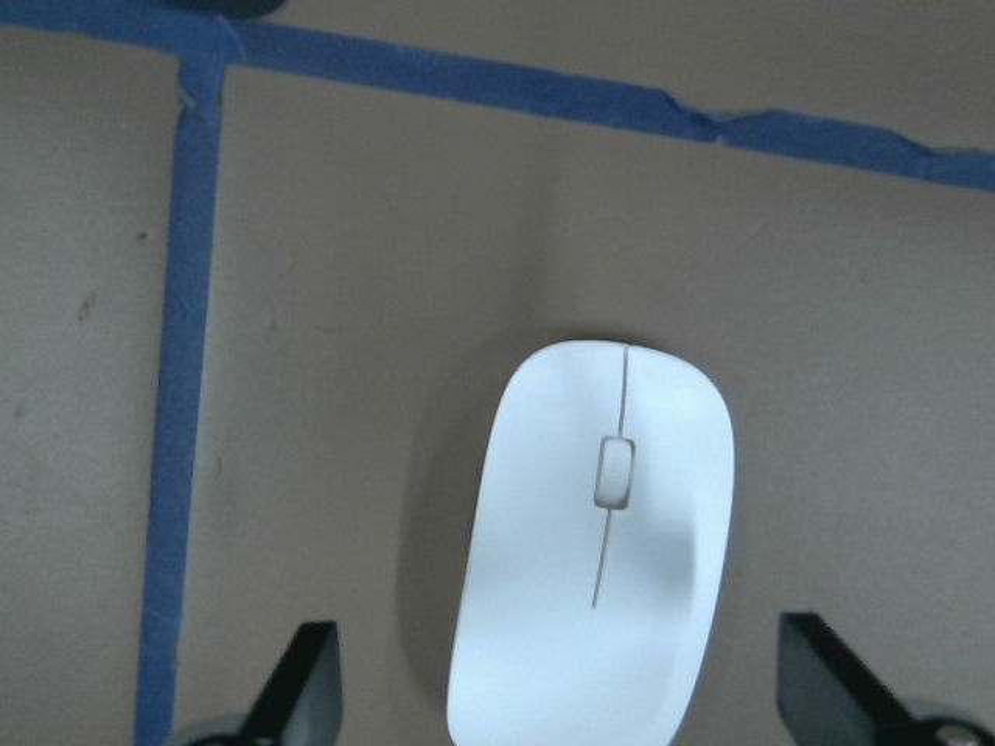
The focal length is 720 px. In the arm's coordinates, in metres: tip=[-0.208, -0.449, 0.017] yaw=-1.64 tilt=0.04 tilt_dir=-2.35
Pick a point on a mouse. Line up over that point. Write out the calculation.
Mouse: at (599, 536)
Where the gripper would land: (551, 623)
Gap right in the picture ≈ 0.012 m
Gap up in the picture ≈ 0.021 m
Picture right, in the arm's axes = (cos(yaw), sin(yaw)) = (cos(-1.64), sin(-1.64)) = (-0.069, -0.998)
Picture up, in the arm's axes = (-sin(yaw), cos(yaw)) = (0.998, -0.069)
Move = gap right × picture right + gap up × picture up = 0.012 × (-0.069, -0.998) + 0.021 × (0.998, -0.069) = (0.020, -0.013) m
Target = tip + move = (-0.208, -0.449) + (0.020, -0.013) = (-0.188, -0.462) m
Distance to move = √(0.020² + (-0.013)²) = 0.024 m
Lined up before the move (within 0.02 m)? 0.024 ≥ 0.02, so no
